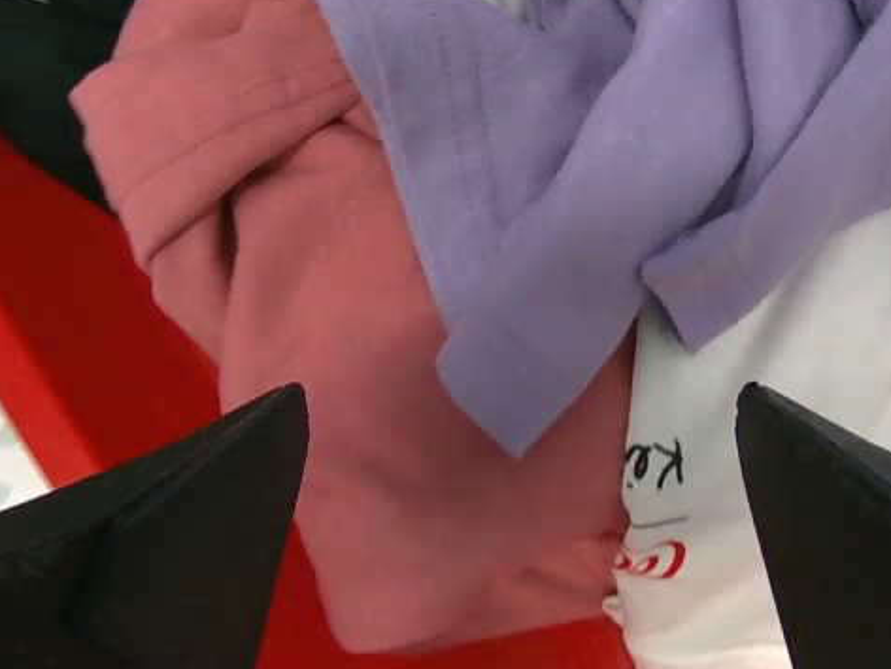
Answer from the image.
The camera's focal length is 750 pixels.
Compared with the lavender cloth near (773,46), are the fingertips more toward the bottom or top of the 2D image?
bottom
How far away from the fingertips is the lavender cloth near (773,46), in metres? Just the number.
0.086
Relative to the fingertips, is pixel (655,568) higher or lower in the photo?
lower
